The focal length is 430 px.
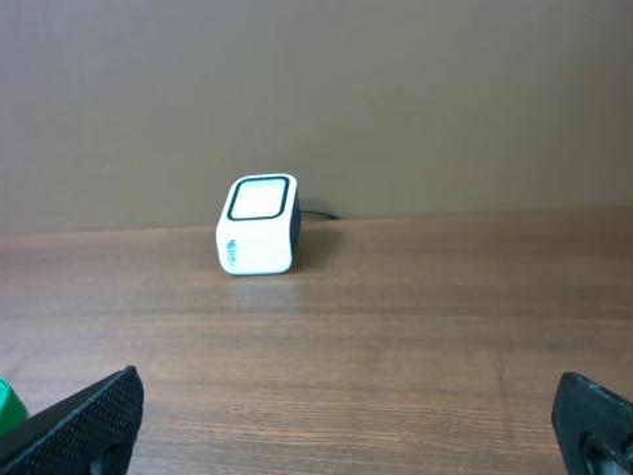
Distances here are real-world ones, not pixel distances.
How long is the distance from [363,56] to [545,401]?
43.7 centimetres

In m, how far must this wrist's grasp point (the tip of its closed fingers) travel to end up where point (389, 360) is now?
0.284

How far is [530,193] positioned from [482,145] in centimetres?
10.0

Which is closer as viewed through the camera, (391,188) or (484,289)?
(484,289)

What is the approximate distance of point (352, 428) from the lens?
1.011ft

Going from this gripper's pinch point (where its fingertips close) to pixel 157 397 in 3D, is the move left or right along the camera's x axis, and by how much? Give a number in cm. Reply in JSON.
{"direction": "left", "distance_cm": 13.8}

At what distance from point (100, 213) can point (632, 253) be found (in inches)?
29.69

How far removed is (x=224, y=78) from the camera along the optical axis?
58.3cm

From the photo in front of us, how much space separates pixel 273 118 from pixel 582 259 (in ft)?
1.401

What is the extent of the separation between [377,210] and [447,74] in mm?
208

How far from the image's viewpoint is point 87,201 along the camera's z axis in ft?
2.335

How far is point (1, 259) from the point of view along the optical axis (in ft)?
2.215

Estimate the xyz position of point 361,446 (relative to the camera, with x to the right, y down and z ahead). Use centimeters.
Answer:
(3.2, 14.4, 29.3)

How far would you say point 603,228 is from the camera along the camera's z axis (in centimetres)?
51.3

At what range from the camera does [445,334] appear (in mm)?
383

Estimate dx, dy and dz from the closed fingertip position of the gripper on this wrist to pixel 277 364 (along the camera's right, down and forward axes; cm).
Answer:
(-4.0, 7.7, 28.5)

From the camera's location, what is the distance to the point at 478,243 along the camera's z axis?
1.723 ft

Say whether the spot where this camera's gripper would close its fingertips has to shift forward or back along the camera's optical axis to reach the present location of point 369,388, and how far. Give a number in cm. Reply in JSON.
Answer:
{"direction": "forward", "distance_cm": 24.5}

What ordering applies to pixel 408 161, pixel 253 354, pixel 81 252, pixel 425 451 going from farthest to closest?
pixel 81 252
pixel 408 161
pixel 253 354
pixel 425 451

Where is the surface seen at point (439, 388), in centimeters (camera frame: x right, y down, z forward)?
(9.7, 11.8, 32.8)

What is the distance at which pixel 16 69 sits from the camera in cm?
63.0

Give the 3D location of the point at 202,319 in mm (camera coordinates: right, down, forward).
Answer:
(-119, 87, 459)

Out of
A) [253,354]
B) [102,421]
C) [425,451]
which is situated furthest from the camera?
[253,354]

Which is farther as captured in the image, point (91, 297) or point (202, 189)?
point (202, 189)

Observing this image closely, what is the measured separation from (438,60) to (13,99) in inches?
23.92

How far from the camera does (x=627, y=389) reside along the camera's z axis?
0.298 metres

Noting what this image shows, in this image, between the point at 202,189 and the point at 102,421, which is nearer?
the point at 102,421
